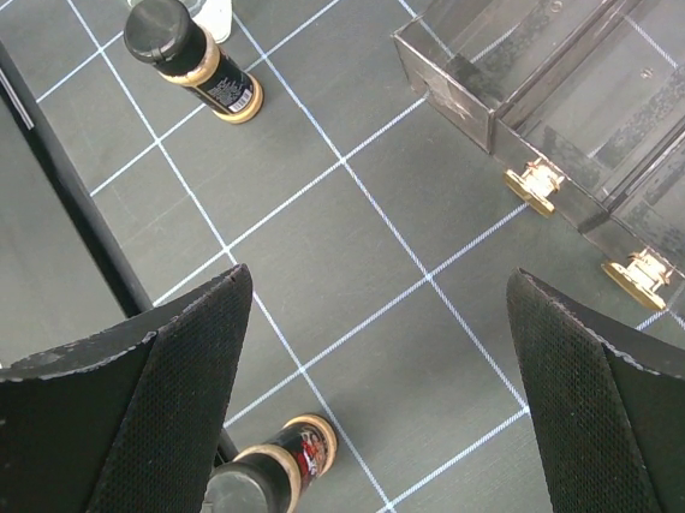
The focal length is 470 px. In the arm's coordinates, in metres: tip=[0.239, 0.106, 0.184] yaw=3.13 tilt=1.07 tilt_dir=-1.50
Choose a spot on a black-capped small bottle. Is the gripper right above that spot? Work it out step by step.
Black-capped small bottle: pixel (164, 37)
Where the gripper would land: (421, 299)
Error right in the image ≈ -0.135 m
Error up in the image ≈ 0.139 m
Image right, in the arm's axes = (cos(yaw), sin(yaw)) = (cos(3.13), sin(3.13)) = (-1.000, 0.012)
Image up, in the arm's axes = (-sin(yaw), cos(yaw)) = (-0.012, -1.000)
Move = error right × image right + error up × image up = -0.135 × (-1.000, 0.012) + 0.139 × (-0.012, -1.000) = (0.133, -0.141) m
Target = tip + move = (0.239, 0.106) + (0.133, -0.141) = (0.372, -0.035) m
Distance to move = √(0.133² + (-0.141)²) = 0.194 m
Lined up (within 0.02 m)? 0.194 ≥ 0.02, so no
